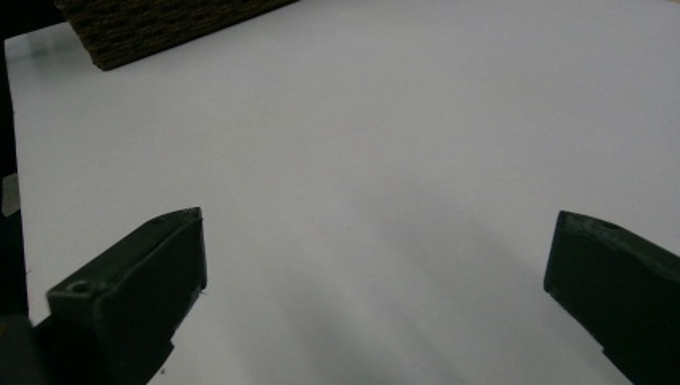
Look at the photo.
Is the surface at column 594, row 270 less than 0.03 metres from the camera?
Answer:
nope
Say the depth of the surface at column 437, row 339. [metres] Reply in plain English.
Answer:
Relative to the camera, the surface at column 437, row 339 sits at a depth of 0.141 metres.
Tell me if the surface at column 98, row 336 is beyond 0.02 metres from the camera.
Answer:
yep
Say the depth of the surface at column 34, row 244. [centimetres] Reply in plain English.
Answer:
Seen from the camera, the surface at column 34, row 244 lies at a depth of 20.3 centimetres.
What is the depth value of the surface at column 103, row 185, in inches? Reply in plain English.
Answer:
Looking through the camera, the surface at column 103, row 185 is about 9.1 inches away.
